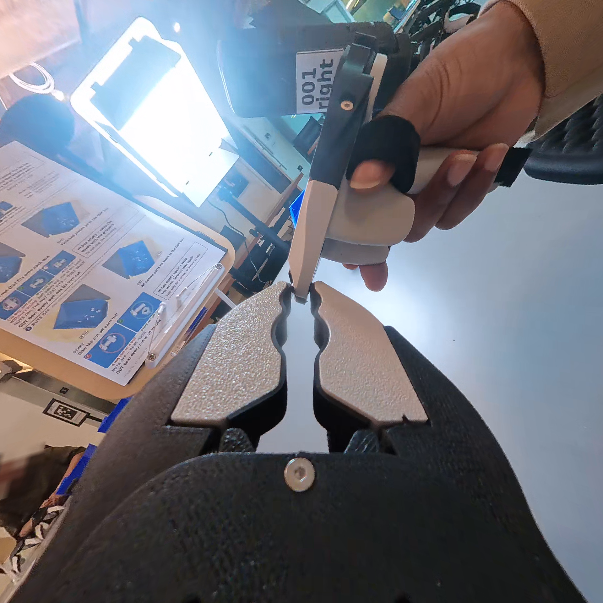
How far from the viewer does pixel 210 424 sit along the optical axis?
6.3cm

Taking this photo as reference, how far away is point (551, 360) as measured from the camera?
0.148m

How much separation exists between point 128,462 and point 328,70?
0.220 metres

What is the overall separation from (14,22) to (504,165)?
4046 millimetres

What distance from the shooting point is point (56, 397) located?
2.196m

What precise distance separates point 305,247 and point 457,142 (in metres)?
0.113

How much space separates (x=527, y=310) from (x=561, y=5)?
15.6cm

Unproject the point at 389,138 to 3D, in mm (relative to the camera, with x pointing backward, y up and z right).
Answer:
(-116, 74, 40)

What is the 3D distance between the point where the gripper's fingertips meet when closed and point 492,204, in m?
0.240

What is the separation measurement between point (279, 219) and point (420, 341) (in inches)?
84.60

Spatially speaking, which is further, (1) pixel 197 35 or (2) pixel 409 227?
(1) pixel 197 35

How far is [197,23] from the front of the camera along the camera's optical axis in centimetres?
384.7

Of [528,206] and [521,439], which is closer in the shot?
[521,439]

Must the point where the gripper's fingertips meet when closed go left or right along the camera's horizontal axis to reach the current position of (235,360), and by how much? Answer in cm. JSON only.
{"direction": "left", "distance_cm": 2.0}

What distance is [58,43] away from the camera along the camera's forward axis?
236.4 centimetres

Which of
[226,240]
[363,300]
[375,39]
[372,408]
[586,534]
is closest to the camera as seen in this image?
[372,408]

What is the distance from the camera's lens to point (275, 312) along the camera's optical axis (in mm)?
102

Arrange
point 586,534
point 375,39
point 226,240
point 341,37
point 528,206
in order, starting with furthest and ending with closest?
point 226,240 > point 528,206 > point 341,37 > point 375,39 > point 586,534

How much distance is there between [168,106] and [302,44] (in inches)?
19.41

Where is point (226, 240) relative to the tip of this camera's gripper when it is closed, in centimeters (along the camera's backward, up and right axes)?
(-37.9, 11.7, -15.4)

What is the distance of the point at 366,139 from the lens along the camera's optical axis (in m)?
0.118

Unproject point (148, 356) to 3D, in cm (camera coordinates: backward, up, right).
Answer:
(-38.5, -8.3, -23.3)

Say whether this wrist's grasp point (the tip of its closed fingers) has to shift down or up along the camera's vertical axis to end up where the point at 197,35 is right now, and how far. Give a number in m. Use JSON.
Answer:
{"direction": "up", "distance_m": 4.108}

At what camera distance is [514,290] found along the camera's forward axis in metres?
0.188

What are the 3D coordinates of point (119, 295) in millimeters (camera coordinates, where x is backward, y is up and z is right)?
(-418, 10, -300)

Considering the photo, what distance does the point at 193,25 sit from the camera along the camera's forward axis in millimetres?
3830

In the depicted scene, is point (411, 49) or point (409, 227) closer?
point (409, 227)
